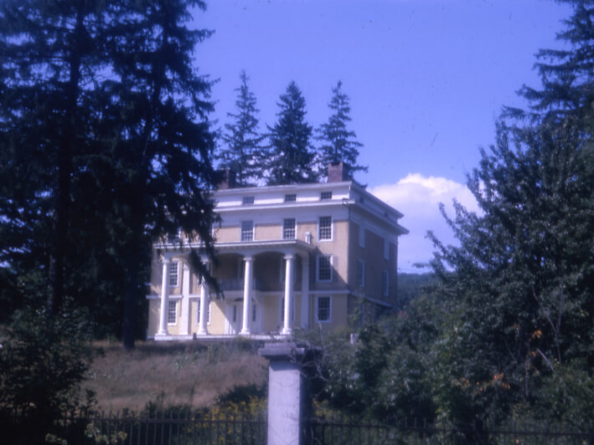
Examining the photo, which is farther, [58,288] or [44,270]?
[44,270]

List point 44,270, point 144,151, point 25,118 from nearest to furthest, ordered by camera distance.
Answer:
point 25,118 < point 144,151 < point 44,270

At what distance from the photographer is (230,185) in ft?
178

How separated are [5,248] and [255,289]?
680 inches

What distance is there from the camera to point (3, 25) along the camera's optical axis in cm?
1797

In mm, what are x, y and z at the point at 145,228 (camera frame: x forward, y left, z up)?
(21685, 4833, -200)

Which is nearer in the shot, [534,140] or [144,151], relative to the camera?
[534,140]

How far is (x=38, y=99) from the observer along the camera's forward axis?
18100 millimetres

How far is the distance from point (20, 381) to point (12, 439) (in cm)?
82

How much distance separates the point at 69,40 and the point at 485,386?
557 inches

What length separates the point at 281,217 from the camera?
44367mm

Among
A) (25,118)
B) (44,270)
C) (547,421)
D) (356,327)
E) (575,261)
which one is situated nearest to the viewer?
(547,421)

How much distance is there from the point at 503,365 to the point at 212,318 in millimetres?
34059

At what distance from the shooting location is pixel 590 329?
11.9 metres

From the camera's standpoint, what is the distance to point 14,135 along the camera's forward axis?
1755cm

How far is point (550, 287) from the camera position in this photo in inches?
475

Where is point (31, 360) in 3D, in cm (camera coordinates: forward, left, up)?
(996, 389, -202)

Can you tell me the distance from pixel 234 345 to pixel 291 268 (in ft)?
40.7

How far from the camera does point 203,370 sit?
79.9ft

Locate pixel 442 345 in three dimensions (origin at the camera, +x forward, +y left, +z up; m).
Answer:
(12.40, -2.64, -2.24)

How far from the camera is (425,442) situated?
28.5 ft

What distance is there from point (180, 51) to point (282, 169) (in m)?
38.6

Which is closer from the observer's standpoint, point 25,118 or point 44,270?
point 25,118
